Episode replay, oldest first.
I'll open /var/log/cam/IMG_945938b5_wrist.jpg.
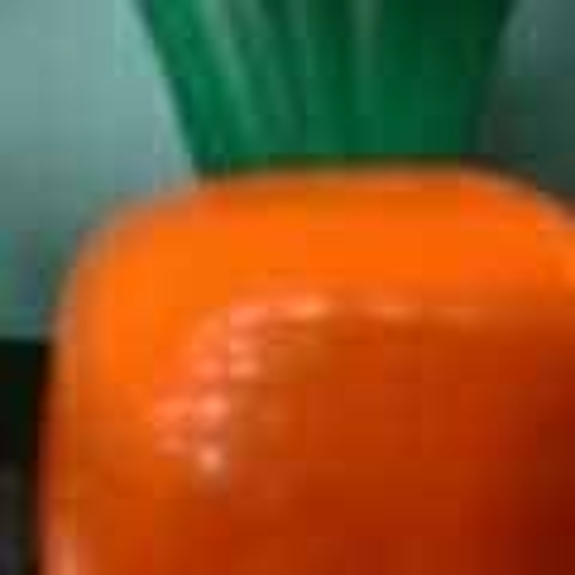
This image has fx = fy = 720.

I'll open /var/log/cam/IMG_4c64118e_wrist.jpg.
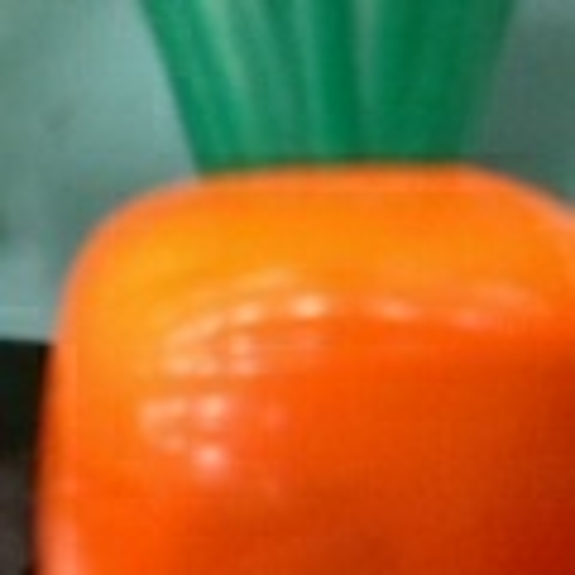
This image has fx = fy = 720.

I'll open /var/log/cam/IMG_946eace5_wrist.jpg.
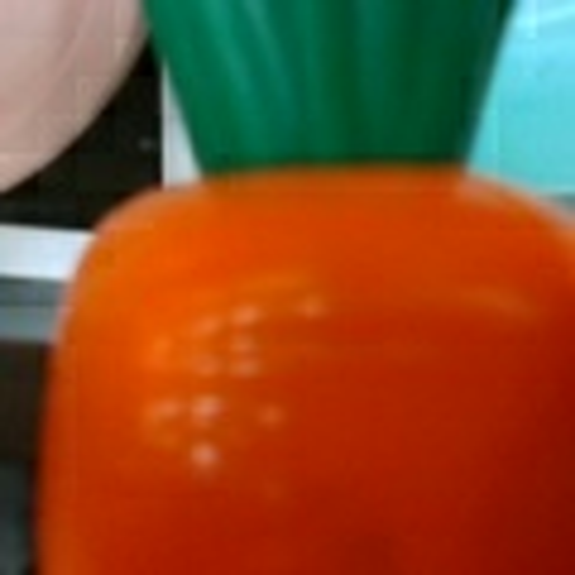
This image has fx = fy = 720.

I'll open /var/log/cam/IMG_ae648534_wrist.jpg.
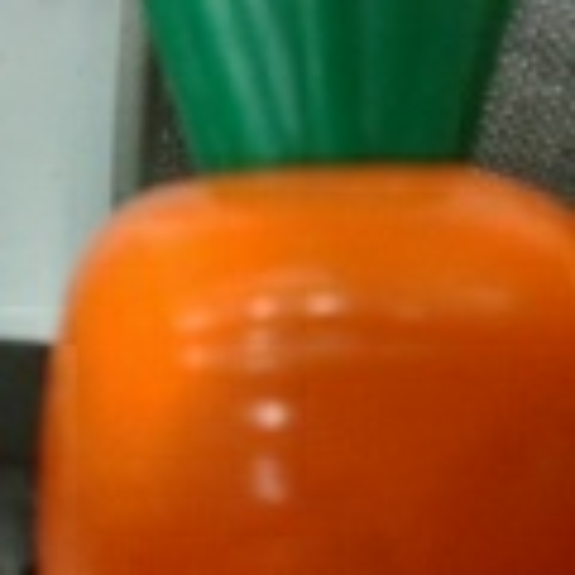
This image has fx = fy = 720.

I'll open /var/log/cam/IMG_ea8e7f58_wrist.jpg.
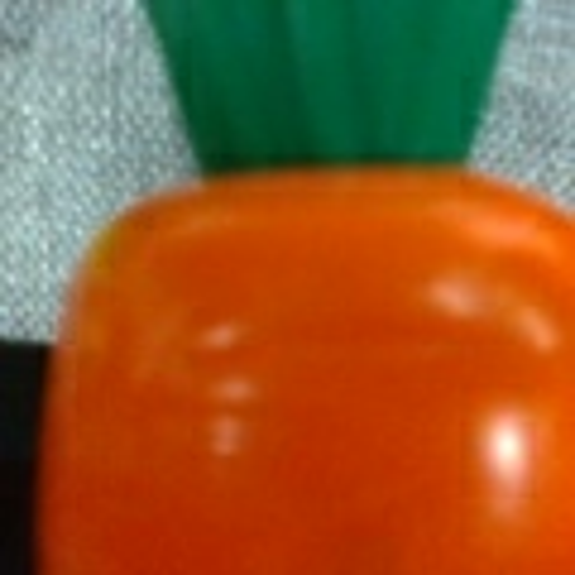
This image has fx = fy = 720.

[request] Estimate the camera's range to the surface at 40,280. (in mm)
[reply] It's about 122 millimetres away.
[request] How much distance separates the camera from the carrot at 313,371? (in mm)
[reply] Somewhere near 41 millimetres.
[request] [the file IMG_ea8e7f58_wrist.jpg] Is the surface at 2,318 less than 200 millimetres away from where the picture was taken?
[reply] yes
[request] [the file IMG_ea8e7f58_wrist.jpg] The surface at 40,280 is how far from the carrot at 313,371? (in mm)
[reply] roughly 93 millimetres
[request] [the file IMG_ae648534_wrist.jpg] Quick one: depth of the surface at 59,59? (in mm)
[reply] It's about 234 millimetres away.
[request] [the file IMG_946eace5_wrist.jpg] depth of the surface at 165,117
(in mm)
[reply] Somewhere near 176 millimetres.
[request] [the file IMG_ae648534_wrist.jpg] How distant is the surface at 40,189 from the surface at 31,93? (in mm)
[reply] Roughly 32 millimetres.
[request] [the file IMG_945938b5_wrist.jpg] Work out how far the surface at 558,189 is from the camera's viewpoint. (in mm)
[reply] Roughly 163 millimetres from the viewpoint.
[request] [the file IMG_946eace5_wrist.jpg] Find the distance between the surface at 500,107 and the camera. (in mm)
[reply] About 184 millimetres.
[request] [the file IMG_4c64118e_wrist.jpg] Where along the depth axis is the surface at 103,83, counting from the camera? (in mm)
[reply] About 207 millimetres from the camera.
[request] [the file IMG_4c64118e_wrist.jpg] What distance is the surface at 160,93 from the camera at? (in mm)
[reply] It's roughly 205 millimetres from the lens.
